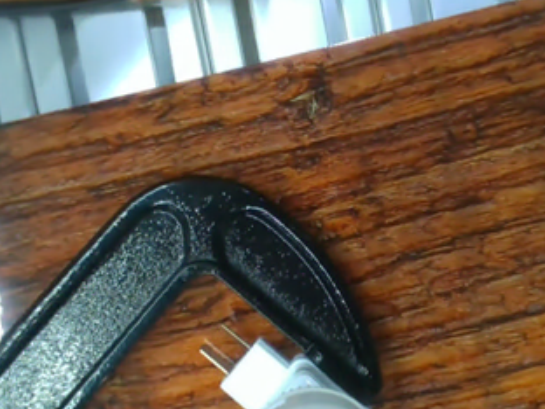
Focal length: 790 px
Say the depth of the spot at (416, 11). Use millimetres.

360

does the spot at (257, 228) exceed 200 mm in distance from the camera

yes

Could you estimate how far the spot at (311, 378) is from the camera, in millimetres?

327

